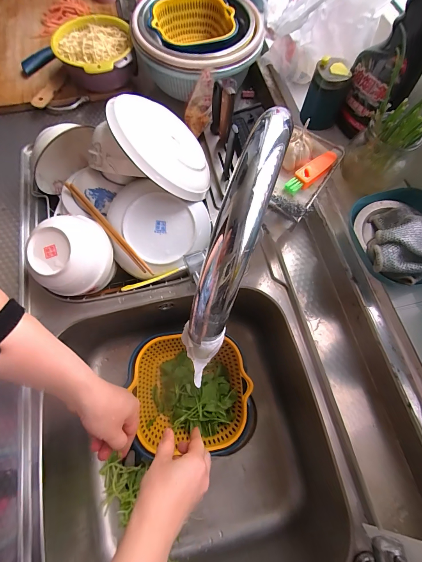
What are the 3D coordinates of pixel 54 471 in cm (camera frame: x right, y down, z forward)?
(-29.3, 35.8, 52.4)

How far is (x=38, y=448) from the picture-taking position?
0.427 meters

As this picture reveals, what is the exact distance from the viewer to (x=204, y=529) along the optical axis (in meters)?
0.489

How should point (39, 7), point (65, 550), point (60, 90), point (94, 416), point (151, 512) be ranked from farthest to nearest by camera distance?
point (39, 7)
point (60, 90)
point (65, 550)
point (94, 416)
point (151, 512)

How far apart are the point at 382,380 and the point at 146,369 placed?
0.393 metres

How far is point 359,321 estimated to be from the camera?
1.364 feet

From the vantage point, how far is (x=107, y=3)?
2.383ft

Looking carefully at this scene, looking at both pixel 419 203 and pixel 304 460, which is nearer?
pixel 419 203

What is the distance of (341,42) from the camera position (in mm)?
446

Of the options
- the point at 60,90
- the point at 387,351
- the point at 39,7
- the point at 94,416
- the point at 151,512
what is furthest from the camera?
the point at 39,7

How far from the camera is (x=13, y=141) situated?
591mm

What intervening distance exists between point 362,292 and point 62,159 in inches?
22.25

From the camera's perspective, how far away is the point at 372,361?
399 mm

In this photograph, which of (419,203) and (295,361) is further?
(295,361)

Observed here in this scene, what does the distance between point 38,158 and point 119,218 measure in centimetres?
17.4

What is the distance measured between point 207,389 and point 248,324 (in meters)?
0.164

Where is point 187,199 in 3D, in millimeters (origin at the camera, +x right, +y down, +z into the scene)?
(-37, -130, 448)

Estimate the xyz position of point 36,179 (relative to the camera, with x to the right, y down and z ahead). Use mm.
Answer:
(-310, -181, 497)

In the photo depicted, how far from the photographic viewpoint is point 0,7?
2.263 feet

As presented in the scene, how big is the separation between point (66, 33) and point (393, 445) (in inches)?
37.07

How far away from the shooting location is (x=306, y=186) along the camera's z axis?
0.411 metres

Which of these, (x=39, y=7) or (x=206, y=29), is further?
(x=39, y=7)

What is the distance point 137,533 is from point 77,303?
0.311 m
